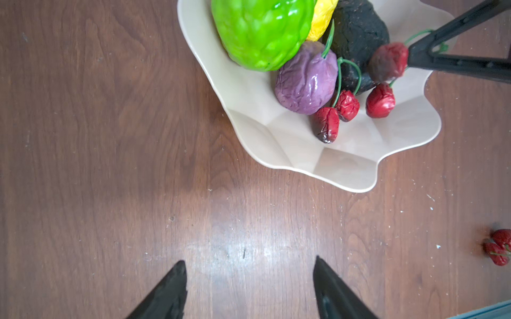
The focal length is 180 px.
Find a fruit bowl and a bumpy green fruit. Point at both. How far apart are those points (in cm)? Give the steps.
Fruit bowl: at (277, 138), depth ≈ 16.9 cm
Bumpy green fruit: at (263, 29), depth ≈ 11.5 cm
Gap in the image plane ≈ 6.1 cm
Depth gap = 16.9 − 11.5 = 5.4 cm
Distance = √(gap in the image plane² + depth gap²) = √(6.1² + 5.4²) = 8.1 cm
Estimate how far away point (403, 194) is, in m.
0.247
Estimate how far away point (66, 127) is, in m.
0.153
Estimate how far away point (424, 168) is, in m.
0.256
